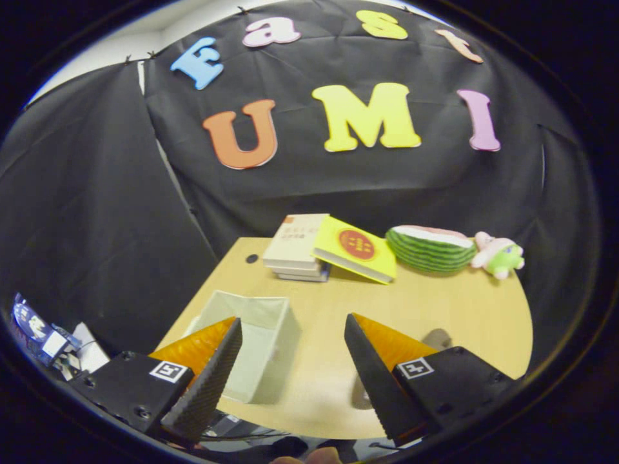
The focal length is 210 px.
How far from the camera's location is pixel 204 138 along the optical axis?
0.779m

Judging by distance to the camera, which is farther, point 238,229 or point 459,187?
point 238,229

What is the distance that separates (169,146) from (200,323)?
978 millimetres

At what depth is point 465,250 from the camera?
0.495 metres

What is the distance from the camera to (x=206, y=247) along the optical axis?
114.6 cm

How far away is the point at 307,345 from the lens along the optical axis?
1.469ft

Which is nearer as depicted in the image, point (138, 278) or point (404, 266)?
point (404, 266)

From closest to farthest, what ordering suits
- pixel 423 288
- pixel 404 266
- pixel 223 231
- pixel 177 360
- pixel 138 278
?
pixel 177 360
pixel 423 288
pixel 404 266
pixel 138 278
pixel 223 231

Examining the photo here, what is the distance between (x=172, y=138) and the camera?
77.3 cm

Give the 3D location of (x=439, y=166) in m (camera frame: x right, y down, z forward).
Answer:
(0.497, -0.286, 0.657)

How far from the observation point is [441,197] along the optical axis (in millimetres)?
723

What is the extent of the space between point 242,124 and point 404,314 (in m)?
0.941

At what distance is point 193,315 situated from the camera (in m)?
0.555

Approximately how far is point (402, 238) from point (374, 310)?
262 mm

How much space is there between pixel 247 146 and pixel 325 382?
36.77 inches

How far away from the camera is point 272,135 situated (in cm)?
73.0

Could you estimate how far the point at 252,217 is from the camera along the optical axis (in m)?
0.981

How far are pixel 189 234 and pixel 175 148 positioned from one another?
1.793ft

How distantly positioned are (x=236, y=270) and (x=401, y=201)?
716 mm

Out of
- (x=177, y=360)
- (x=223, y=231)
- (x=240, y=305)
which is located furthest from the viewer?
(x=223, y=231)

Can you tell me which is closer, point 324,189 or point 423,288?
point 423,288

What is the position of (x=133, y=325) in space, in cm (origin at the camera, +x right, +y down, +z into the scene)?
(-90.5, 55.1, 70.1)

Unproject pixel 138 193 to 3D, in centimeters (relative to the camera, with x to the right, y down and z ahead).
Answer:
(-81.0, -22.6, 75.8)
